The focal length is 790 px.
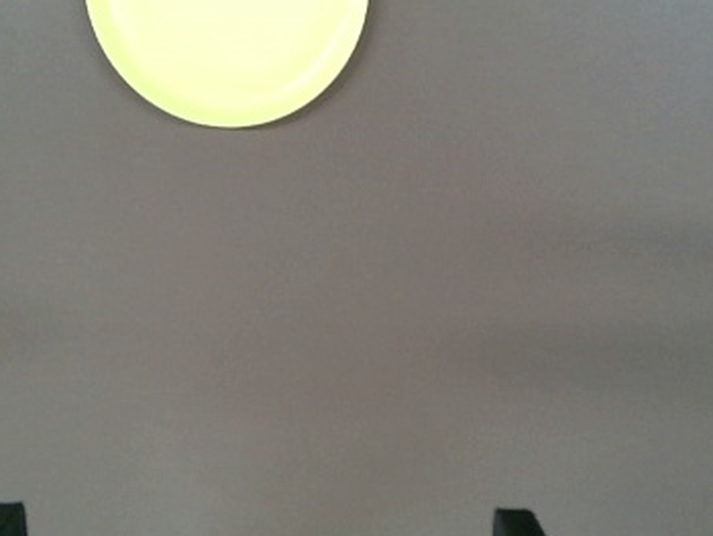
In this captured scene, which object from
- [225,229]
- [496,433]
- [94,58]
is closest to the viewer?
[94,58]

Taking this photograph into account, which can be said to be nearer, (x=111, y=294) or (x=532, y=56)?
(x=532, y=56)

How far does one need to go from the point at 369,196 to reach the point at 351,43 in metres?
0.11

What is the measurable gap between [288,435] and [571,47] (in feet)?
1.16

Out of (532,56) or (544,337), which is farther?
(544,337)

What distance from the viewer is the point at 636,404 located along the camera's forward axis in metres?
0.62

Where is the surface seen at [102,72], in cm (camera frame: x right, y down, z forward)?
(-17.5, -13.5, 53.1)

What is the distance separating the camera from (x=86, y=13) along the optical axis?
51.9cm

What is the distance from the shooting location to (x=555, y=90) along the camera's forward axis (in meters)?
0.55

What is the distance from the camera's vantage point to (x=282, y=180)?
55.9 cm

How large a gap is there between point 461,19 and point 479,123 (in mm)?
72

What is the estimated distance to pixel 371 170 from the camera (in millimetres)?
559

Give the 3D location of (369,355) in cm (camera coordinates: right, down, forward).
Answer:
(0.9, 6.6, 60.3)

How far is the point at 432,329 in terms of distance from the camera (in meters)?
0.60

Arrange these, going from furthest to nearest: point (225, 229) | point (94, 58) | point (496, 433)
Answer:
point (496, 433)
point (225, 229)
point (94, 58)

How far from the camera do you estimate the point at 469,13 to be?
20.81 inches

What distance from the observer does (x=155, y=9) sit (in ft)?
1.69

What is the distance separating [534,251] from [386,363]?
0.456 ft

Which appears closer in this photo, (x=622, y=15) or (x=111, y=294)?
(x=622, y=15)

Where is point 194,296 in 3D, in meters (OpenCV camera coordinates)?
(-0.121, 0.021, 0.584)

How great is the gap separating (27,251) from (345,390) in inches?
10.21

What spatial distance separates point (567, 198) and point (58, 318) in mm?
386

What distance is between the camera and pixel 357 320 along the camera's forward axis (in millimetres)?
594
